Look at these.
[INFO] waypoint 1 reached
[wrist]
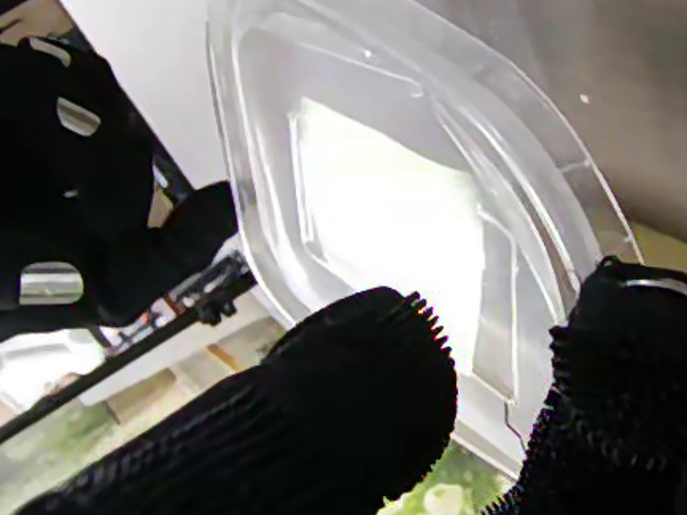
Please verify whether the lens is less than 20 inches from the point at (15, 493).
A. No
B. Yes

A

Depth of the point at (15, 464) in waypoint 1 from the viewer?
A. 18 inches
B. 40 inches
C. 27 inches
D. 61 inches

B

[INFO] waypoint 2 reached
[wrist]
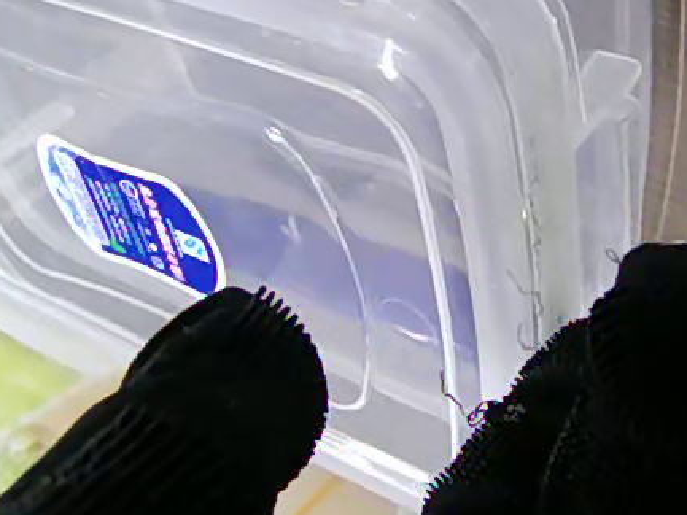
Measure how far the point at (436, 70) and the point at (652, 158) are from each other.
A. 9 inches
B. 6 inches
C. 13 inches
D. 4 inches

D

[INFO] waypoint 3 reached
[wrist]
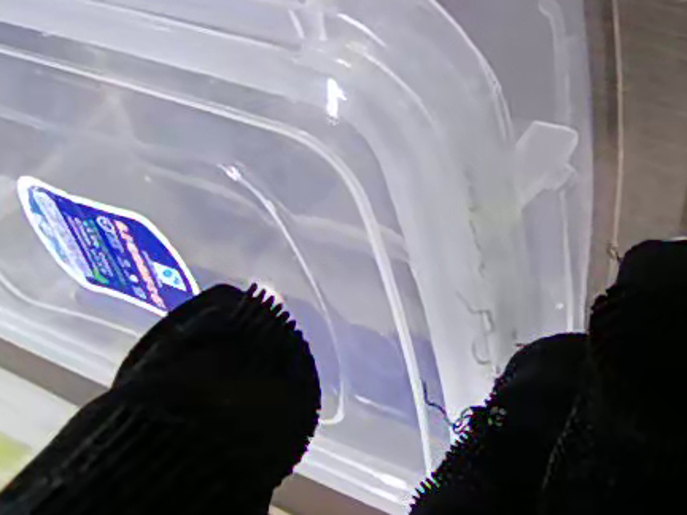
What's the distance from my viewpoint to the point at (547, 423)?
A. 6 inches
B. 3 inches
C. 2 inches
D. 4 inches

D

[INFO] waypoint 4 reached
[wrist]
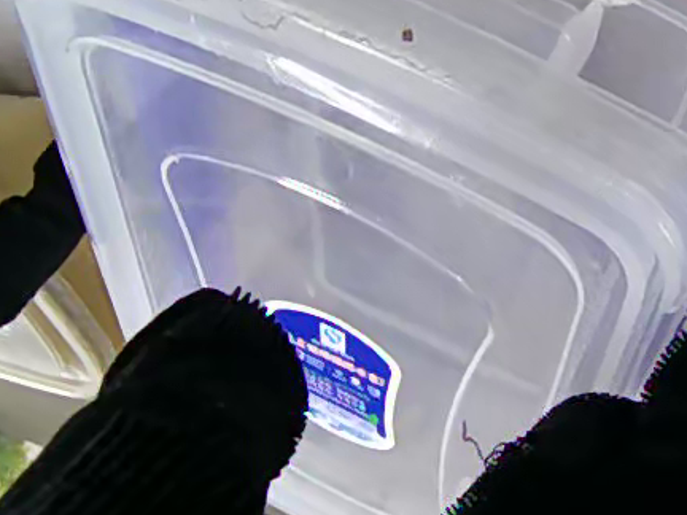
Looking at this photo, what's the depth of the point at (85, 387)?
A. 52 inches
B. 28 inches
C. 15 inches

C

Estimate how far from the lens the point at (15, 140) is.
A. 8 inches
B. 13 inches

B

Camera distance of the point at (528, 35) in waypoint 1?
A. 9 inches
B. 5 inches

A

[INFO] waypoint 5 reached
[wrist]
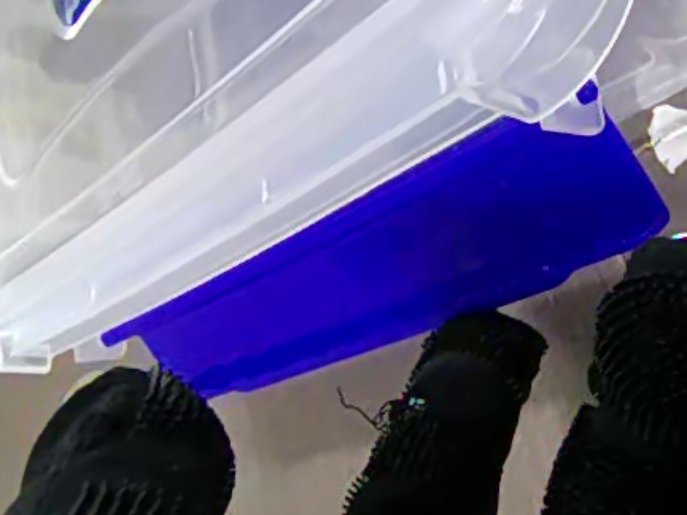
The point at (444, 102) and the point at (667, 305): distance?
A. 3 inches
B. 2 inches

B

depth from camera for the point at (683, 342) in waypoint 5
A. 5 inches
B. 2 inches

A

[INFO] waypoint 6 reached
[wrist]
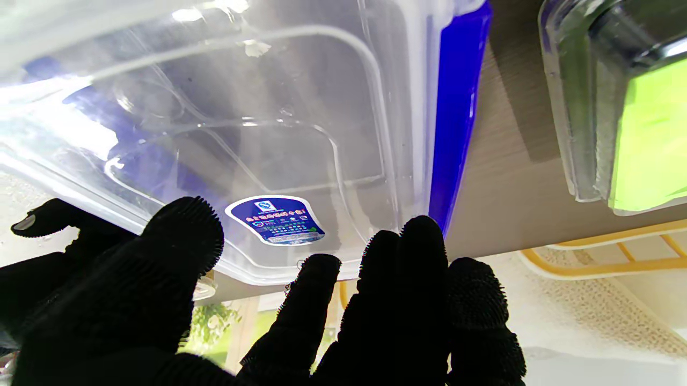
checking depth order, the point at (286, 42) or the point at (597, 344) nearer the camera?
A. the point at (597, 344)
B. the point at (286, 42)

B

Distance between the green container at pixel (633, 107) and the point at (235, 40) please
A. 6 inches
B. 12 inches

A

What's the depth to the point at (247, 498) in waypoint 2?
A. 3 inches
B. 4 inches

B

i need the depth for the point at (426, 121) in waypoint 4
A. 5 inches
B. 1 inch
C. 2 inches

A

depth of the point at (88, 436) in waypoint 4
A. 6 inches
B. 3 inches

B

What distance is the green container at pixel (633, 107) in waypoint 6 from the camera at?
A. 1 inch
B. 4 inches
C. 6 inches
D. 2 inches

B

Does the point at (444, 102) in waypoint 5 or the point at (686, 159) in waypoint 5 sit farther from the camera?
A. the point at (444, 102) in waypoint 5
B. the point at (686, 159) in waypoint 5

B

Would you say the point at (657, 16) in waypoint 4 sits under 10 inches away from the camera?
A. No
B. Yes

B

